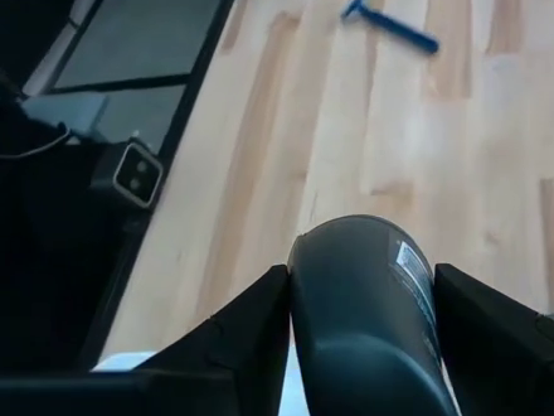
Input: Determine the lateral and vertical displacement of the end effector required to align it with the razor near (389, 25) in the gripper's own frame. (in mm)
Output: It's 47 mm right and 92 mm up.
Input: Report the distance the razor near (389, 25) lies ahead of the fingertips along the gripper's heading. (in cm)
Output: Still 34.3 cm.
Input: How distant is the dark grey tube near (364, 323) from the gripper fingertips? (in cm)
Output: Looks like 3.5 cm.
